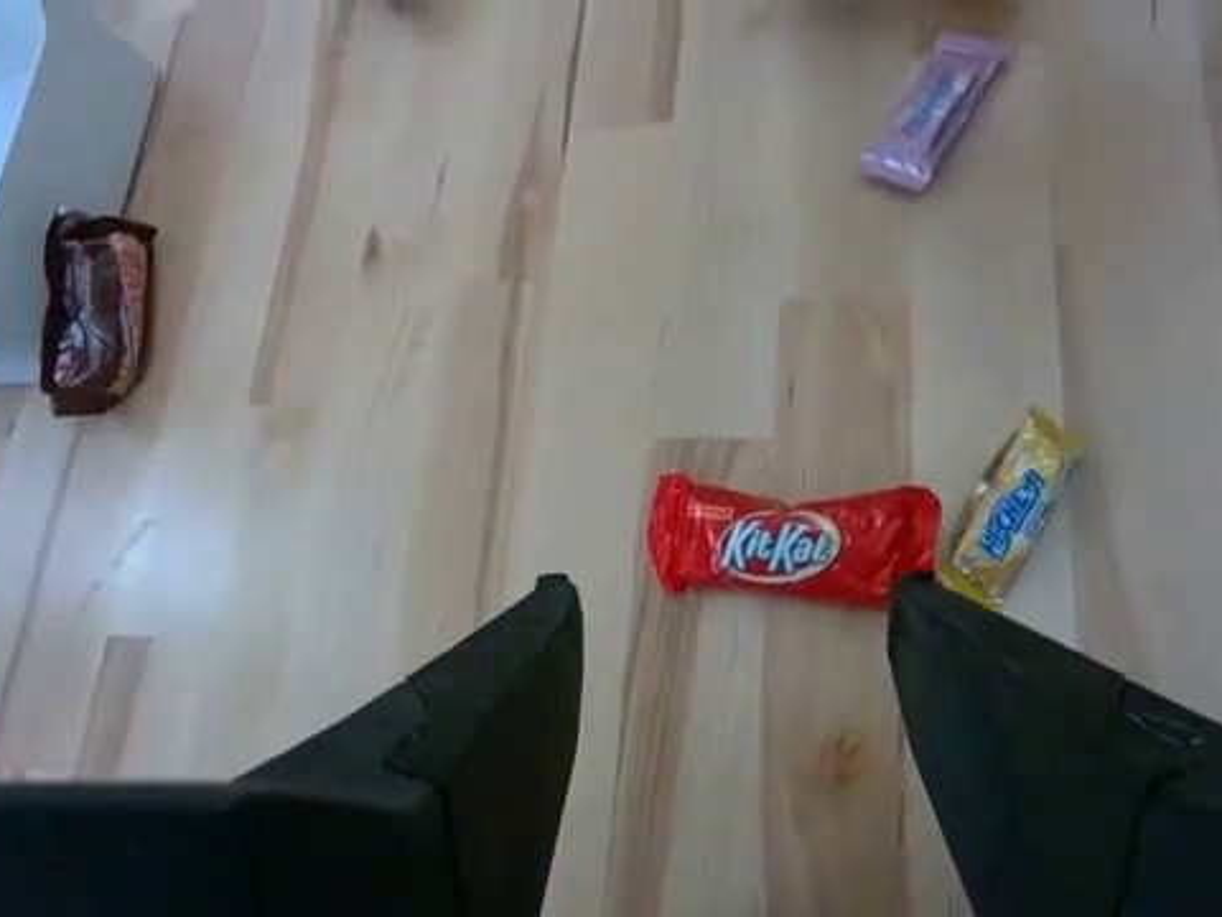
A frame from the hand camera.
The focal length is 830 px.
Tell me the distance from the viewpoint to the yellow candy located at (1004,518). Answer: 9.1 inches.
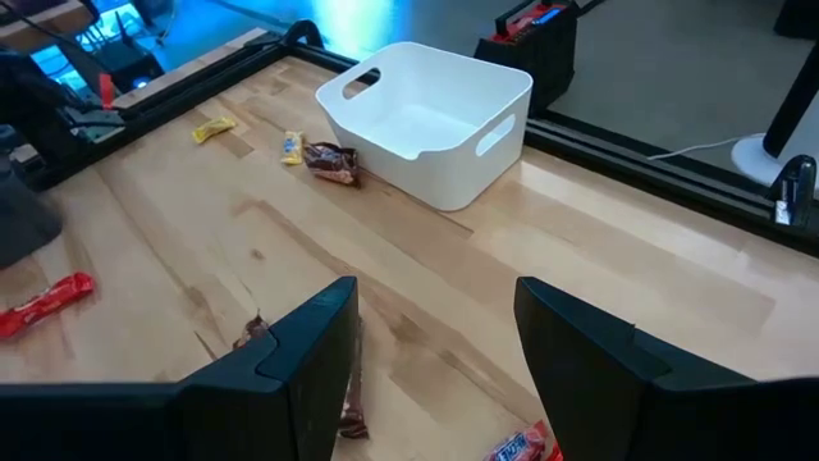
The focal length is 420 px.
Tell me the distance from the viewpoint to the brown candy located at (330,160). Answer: 17.2 inches.
